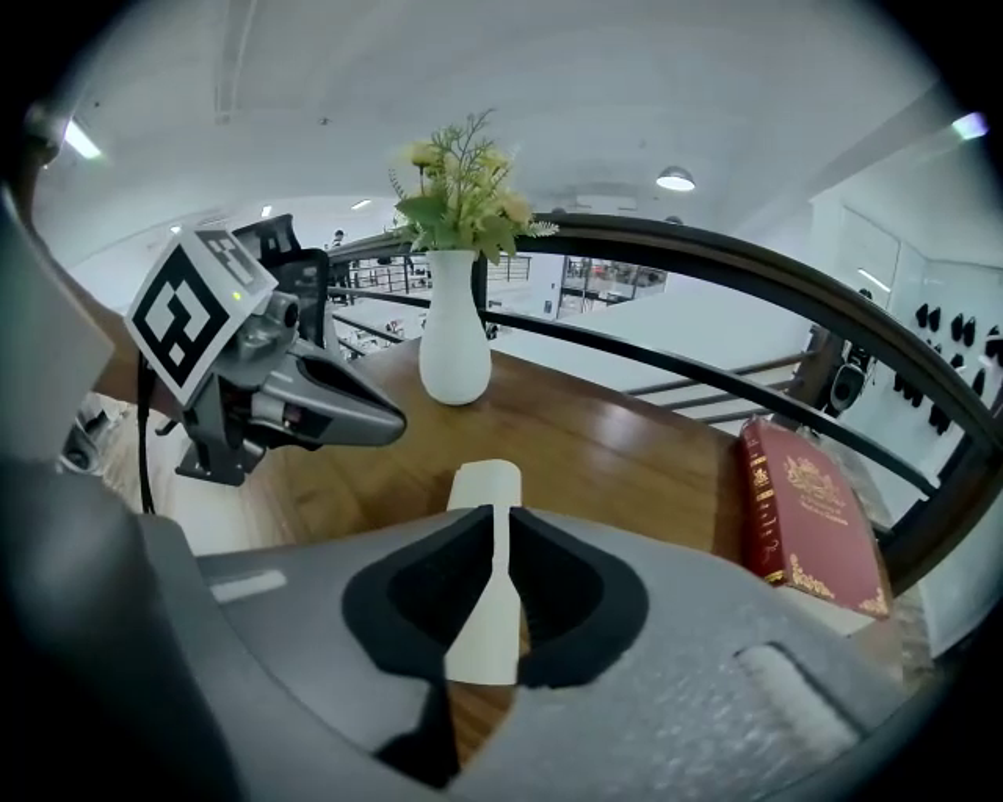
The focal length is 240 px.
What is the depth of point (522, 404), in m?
0.342
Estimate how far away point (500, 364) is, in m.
0.453
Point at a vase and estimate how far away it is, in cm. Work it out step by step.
Location: (456, 345)
Edges: (423, 328), (483, 328)
Size in the image = 483 - 423 = 60 px
Physical size ≈ 7.7 cm
Depth = focal length × physical size / size in the image = 240 × 7.7 / 60 = 30.8 cm
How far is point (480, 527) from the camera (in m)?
0.090
